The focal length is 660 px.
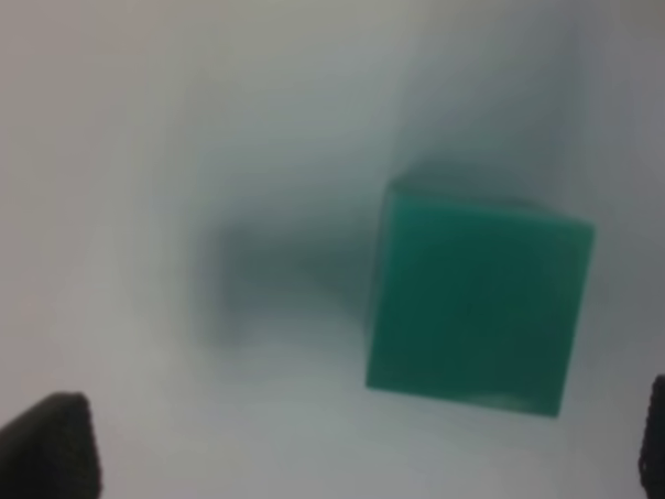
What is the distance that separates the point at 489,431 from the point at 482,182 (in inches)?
2.72

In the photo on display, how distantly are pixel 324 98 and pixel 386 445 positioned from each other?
0.10 meters

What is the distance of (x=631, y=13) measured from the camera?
0.560 ft

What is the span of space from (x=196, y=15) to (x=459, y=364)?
0.11 m

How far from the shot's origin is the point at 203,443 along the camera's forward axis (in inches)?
7.47

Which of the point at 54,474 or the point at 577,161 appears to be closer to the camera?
the point at 54,474

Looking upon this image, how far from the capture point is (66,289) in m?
0.19

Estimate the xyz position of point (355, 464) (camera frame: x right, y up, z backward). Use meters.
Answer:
(0.006, -0.061, -0.188)

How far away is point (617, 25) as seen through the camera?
0.561 feet

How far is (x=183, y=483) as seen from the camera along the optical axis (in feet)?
0.63

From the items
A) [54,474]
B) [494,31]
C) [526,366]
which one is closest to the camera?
[54,474]

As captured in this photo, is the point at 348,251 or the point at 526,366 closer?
the point at 526,366

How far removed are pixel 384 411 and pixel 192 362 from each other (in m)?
0.06

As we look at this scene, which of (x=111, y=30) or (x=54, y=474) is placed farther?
(x=111, y=30)

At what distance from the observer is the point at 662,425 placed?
4.43 inches

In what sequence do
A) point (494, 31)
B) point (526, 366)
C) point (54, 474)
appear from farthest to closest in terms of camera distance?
point (494, 31) → point (526, 366) → point (54, 474)

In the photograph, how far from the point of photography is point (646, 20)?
171 millimetres

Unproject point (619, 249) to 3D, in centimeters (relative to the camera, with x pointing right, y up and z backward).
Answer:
(7.6, 0.0, -17.8)

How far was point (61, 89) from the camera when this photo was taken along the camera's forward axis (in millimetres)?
180

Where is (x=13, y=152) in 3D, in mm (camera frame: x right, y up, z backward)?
(-86, 26, -182)

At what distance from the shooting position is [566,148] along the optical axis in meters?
0.17

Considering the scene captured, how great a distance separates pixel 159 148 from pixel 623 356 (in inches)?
5.42

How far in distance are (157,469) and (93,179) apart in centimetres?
8.4
